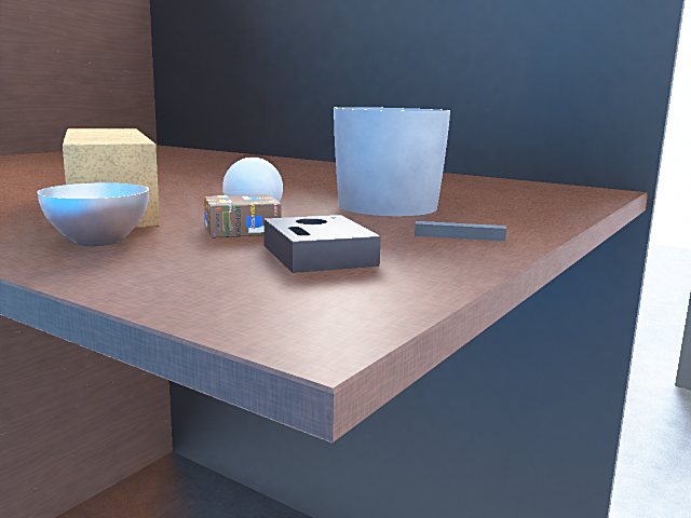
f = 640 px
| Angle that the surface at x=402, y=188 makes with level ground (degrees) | 85 |
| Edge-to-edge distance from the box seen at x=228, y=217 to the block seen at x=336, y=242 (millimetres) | 41 |
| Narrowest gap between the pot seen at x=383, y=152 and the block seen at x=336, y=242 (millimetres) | 141 |
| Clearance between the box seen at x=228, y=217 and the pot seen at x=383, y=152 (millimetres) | 117 |
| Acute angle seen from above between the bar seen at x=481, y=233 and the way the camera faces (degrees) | 81 |
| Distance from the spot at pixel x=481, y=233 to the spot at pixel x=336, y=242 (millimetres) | 188 |
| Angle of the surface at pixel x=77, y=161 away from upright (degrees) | 0 |
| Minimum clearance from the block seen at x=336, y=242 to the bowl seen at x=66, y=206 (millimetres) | 108 |
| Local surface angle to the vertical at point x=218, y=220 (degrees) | 0 |
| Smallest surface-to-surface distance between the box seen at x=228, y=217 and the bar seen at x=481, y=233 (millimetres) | 134 |
